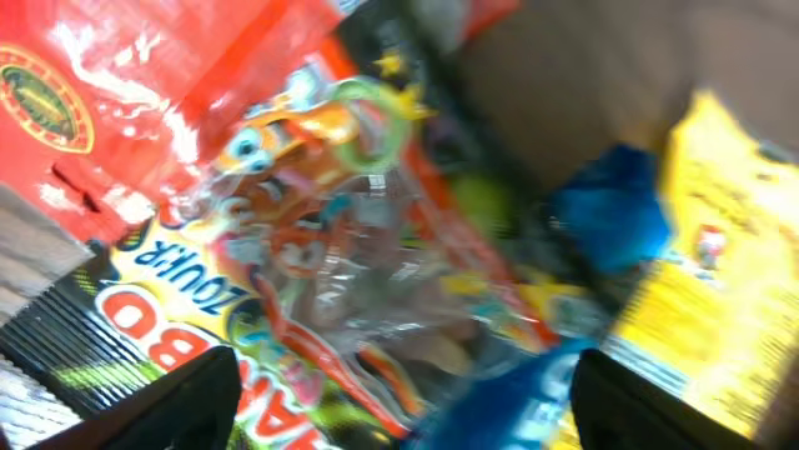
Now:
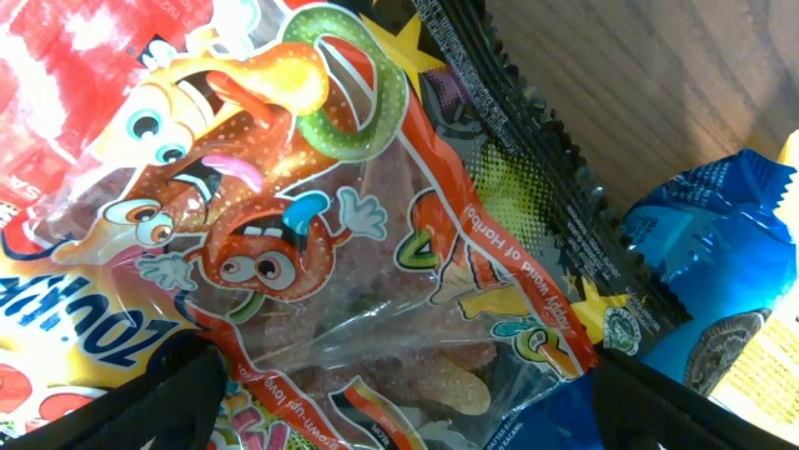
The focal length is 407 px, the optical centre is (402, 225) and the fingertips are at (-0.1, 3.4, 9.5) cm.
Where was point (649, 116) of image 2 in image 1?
[578, 129]
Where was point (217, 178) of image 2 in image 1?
[283, 186]
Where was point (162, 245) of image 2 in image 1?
[246, 232]
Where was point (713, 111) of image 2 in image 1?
[629, 113]
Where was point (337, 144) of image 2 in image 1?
[359, 163]
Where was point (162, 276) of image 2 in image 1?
[242, 255]
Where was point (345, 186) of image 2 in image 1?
[361, 192]
